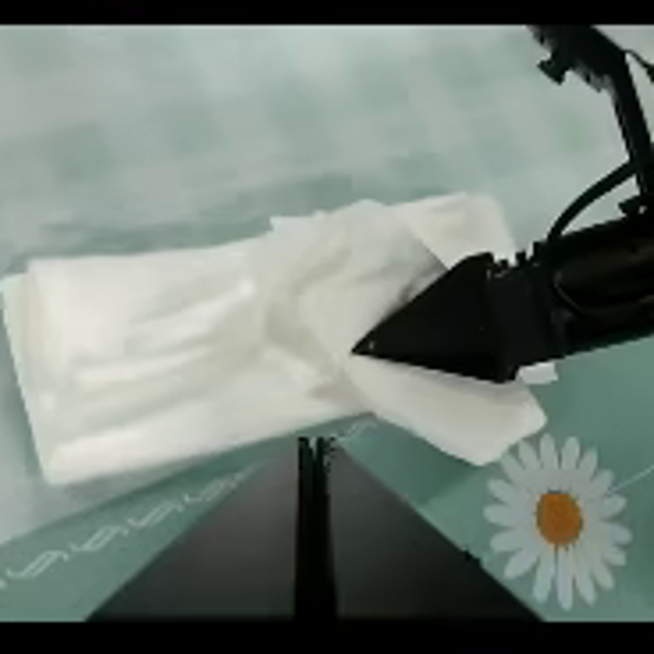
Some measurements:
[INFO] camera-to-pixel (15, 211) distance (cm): 51.3
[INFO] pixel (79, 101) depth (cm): 54.9
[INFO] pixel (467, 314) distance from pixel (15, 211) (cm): 27.5
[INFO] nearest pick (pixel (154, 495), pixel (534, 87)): pixel (154, 495)
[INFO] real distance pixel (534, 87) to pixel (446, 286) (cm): 31.7
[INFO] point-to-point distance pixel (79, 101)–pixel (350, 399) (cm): 25.9
